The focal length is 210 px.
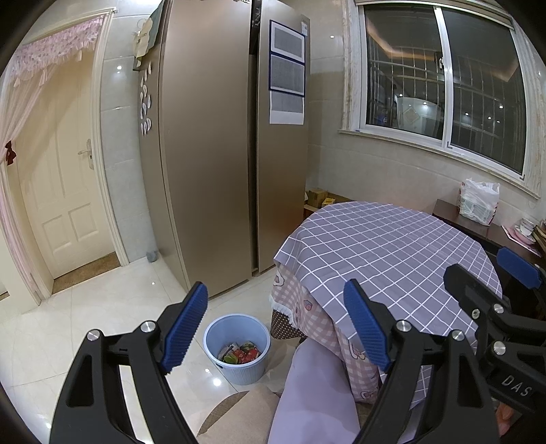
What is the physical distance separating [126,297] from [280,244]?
111.7cm

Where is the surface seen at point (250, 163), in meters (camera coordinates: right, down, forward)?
(-0.127, -0.330, 1.031)

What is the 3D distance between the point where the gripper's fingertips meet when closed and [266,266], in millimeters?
1268

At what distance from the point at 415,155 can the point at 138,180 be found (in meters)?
1.901

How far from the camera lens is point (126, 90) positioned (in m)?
0.911

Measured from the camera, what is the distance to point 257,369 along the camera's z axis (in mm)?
636

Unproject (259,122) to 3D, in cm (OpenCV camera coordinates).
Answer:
(-7.5, -51.5, 93.7)

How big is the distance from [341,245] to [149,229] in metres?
1.493

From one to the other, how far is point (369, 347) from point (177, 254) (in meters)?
1.042

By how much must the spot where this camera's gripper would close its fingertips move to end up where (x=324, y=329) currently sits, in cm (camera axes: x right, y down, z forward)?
(9.0, 15.1, 21.9)

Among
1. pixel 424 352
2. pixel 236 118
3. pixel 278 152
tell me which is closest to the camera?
pixel 424 352

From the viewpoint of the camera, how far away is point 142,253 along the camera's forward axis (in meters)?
1.433

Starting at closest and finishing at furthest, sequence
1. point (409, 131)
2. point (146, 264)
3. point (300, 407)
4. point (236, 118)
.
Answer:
point (300, 407) < point (236, 118) < point (409, 131) < point (146, 264)

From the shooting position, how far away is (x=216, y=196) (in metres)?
0.938

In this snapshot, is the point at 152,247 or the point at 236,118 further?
the point at 152,247

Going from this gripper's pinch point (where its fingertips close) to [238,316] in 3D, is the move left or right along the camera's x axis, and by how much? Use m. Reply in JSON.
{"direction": "left", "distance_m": 0.146}

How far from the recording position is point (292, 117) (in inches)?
42.18

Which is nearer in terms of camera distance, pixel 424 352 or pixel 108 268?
pixel 424 352

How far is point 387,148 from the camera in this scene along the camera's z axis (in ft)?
4.018

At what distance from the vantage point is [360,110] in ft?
4.390

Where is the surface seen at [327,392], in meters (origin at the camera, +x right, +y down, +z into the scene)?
(0.096, 0.302, 0.291)

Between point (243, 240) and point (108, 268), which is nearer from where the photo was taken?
point (243, 240)

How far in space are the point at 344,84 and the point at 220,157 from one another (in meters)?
1.138

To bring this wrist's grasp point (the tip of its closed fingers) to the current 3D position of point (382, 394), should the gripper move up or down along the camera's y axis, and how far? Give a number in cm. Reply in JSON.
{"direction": "down", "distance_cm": 1.7}

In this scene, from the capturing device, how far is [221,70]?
69.1 cm

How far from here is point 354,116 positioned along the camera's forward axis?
134.0 centimetres

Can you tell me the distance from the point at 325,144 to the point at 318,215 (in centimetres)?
124.4
